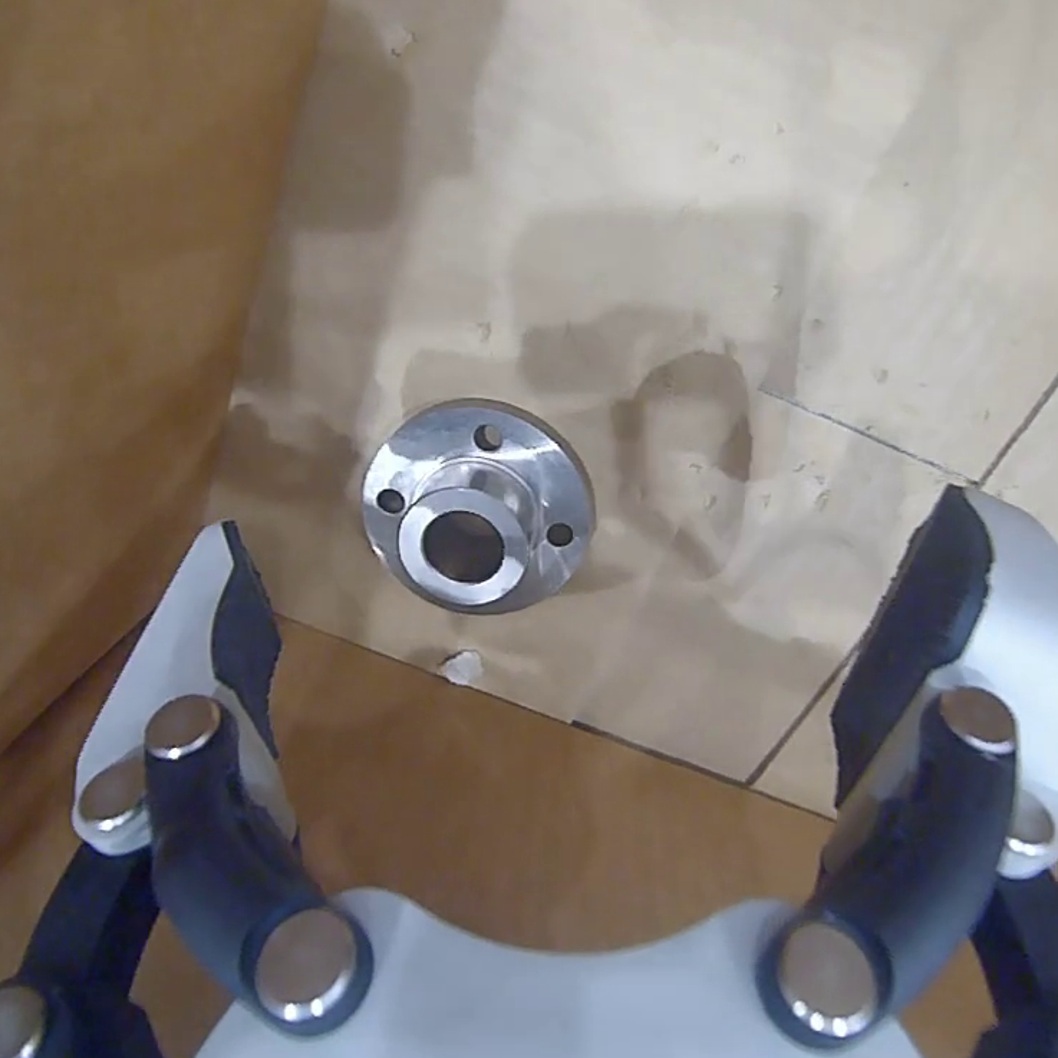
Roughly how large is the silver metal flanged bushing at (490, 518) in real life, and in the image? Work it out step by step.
Real span ≈ 5.6 cm
Endpoints: (399, 427), (559, 587)
Span in pixels = sqrt((559 - 399)^2 + (587 - 427)^2) = 226 px
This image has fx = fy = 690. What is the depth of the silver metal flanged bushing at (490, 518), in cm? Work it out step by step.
Depth = focal length * real span / span in pixels = 690 * 5.6 / 226 = 17.1 cm
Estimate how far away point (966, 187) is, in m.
0.139
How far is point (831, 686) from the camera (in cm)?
19.2
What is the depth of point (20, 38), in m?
0.069
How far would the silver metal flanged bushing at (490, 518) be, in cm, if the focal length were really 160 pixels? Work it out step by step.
Depth = focal length * real span / span in pixels = 160 * 5.6 / 226 = 4.0 cm
